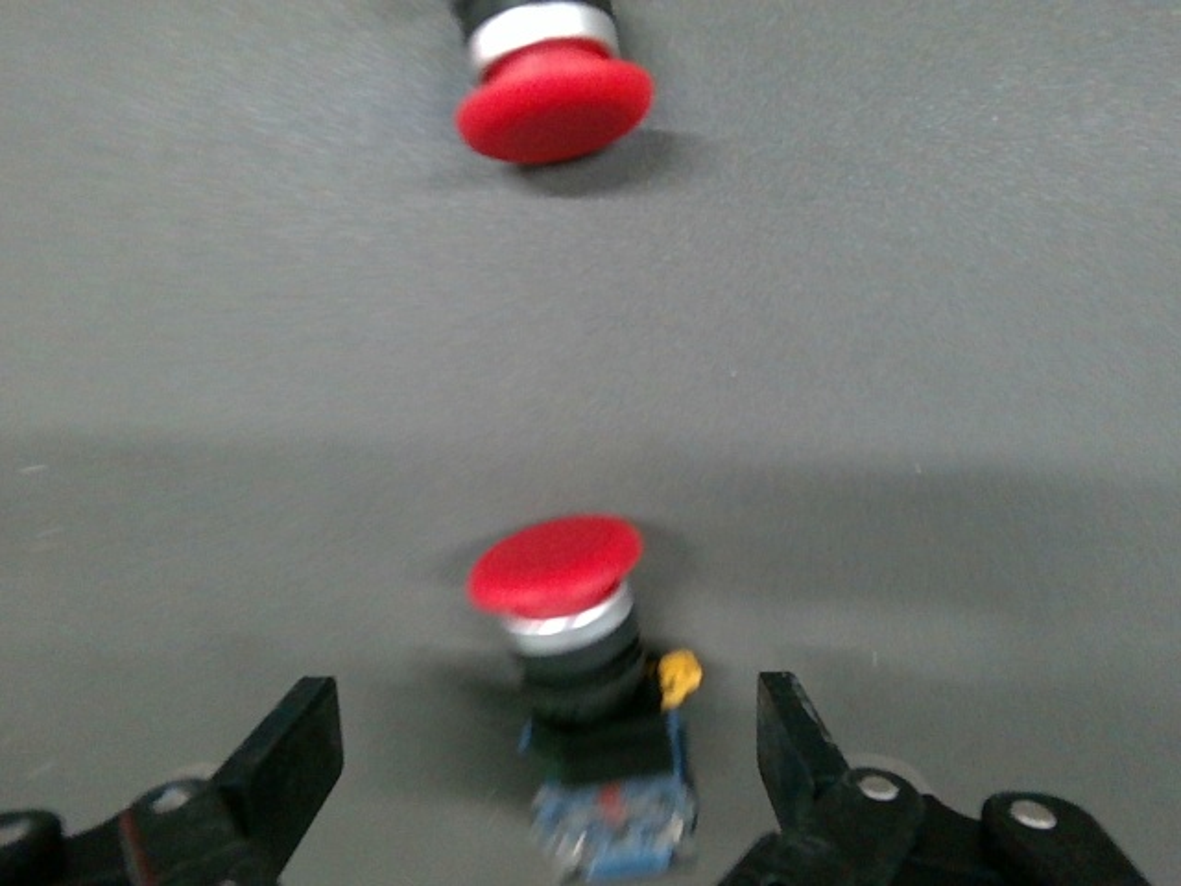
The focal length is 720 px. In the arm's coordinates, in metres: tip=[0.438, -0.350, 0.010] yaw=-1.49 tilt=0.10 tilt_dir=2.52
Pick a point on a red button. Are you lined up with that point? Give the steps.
Red button: pixel (572, 693)
Where the gripper would land: (551, 721)
Error right in the image ≈ 0.006 m
Error up in the image ≈ 0.012 m
Image right, in the arm's axes = (cos(yaw), sin(yaw)) = (cos(-1.49), sin(-1.49)) = (0.081, -0.997)
Image up, in the arm's axes = (-sin(yaw), cos(yaw)) = (0.997, 0.081)
Move = error right × image right + error up × image up = 0.006 × (0.081, -0.997) + 0.012 × (0.997, 0.081) = (0.012, -0.005) m
Goal = tip + move = (0.438, -0.350) + (0.012, -0.005) = (0.450, -0.355) m
Length of the move = √(0.012² + (-0.005)²) = 0.013 m
Lined up (within 0.02 m)? 0.013 < 0.02, so yes
